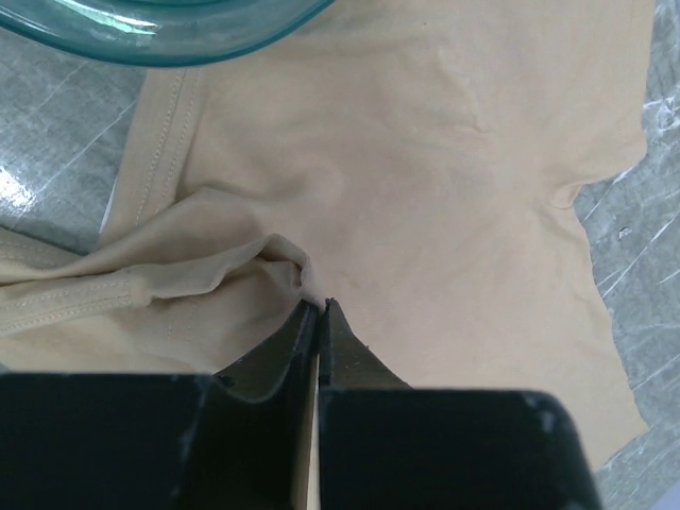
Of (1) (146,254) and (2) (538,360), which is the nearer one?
(1) (146,254)

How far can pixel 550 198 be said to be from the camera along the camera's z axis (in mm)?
315

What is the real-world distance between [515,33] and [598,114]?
105mm

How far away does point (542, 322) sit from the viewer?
369mm

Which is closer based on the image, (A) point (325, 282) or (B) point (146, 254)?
(B) point (146, 254)

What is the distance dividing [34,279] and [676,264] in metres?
0.547

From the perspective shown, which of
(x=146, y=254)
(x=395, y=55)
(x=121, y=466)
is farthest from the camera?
(x=395, y=55)

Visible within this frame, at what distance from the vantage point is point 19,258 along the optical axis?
0.179m

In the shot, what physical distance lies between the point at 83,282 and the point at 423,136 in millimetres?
196

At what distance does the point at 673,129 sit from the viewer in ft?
1.137

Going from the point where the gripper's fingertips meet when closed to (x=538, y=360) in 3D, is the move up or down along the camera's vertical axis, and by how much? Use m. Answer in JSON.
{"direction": "down", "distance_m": 0.079}

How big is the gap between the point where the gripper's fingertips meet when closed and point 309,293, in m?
0.007

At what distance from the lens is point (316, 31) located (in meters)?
0.204

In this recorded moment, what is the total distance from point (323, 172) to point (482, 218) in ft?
0.419

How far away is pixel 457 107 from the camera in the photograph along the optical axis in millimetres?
250

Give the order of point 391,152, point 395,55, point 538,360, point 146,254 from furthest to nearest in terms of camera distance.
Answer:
point 538,360 → point 391,152 → point 395,55 → point 146,254

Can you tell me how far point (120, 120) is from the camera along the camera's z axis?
0.607ft

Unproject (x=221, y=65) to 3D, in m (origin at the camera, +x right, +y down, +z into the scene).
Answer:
(-0.054, -0.090, 0.192)

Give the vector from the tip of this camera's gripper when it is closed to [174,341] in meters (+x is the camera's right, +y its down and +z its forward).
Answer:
(-0.075, 0.024, 0.055)

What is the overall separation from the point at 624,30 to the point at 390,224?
0.215 m

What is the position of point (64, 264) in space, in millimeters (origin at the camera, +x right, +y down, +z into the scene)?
(-125, 3, 188)

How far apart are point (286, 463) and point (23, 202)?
184mm

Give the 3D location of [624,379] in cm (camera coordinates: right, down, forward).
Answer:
(33.1, 14.1, 47.6)

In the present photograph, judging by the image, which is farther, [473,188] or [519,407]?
[473,188]

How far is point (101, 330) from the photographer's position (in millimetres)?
199

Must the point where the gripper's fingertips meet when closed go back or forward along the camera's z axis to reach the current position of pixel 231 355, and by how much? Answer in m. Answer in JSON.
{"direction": "forward", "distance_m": 0.057}

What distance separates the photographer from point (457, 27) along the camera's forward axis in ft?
0.762
